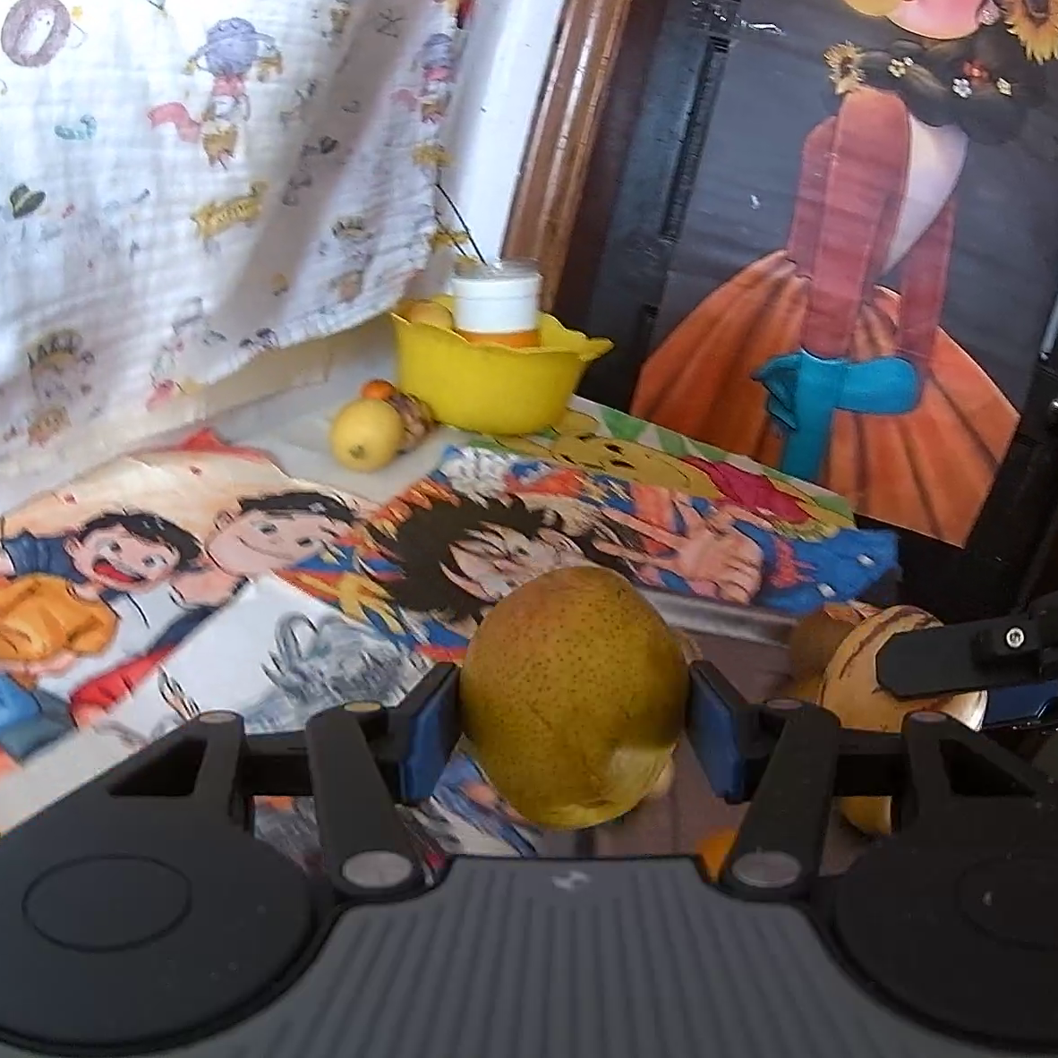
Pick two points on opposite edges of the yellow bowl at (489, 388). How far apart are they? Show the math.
Physical span ≈ 17.0 cm
Edges: (398, 372), (581, 375)
Apparent span = √((581 − 398)² + (375 − 372)²) = 183 px
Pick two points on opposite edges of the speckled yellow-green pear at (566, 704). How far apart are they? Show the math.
Physical span ≈ 4.8 cm
Edges: (486, 773), (663, 621)
Apparent span = √((663 − 486)² + (773 − 621)²) = 233 px
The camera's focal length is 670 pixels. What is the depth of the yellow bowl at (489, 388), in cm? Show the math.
Depth = focal length × physical span ÷ apparent span = 670 × 17.0 ÷ 183 = 62.2 cm
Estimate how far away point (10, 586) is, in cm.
24.2
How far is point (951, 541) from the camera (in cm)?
98.0
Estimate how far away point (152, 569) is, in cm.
30.8
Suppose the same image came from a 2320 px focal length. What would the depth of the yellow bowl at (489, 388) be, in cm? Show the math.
Depth = focal length × physical span ÷ apparent span = 2320 × 17.0 ÷ 183 = 215.5 cm
